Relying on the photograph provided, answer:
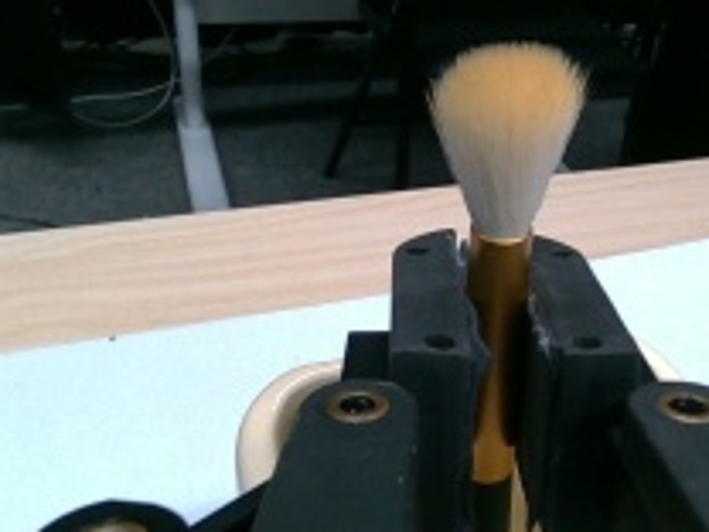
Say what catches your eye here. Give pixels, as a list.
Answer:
- brush (499, 144)
- cream cup (281, 407)

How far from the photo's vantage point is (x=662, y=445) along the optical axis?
65 mm

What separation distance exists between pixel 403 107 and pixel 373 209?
2.478ft

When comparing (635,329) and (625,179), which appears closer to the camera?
(635,329)

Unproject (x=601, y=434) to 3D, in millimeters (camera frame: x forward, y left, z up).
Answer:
(80, -28, -19)

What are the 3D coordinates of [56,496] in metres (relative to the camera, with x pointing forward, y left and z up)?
(0.231, 0.090, -0.070)

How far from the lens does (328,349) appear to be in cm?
28.5

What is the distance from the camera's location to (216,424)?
25.6 cm

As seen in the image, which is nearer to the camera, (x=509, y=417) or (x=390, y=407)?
(x=390, y=407)

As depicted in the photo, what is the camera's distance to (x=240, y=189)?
4.974ft

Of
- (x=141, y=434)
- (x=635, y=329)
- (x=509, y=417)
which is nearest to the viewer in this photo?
(x=509, y=417)

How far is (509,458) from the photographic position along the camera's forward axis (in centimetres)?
10.1

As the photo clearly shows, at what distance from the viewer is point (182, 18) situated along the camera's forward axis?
58.23 inches

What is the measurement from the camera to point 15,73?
1.551m

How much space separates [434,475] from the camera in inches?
3.28

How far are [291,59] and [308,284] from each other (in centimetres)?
177.0

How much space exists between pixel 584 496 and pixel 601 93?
118.1 cm

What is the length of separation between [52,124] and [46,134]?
0.045 meters
